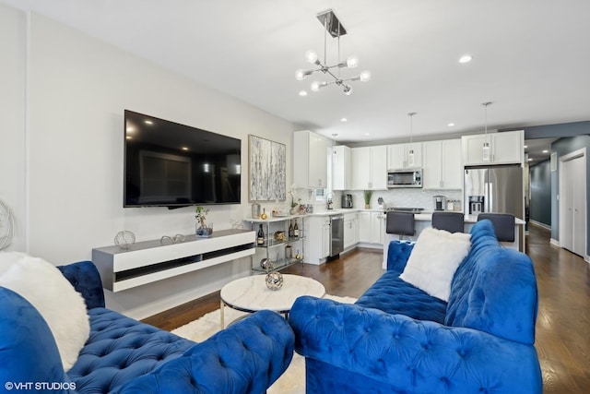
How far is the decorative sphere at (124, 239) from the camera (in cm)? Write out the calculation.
Endpoints: (114, 239), (135, 239)
Physical span ≈ 20.7 cm
Apparent span = 135 - 114 = 21 px
Focal length ≈ 290 px
Depth = focal length * physical span / apparent span = 290 * 20.7 / 21 = 285.9 cm
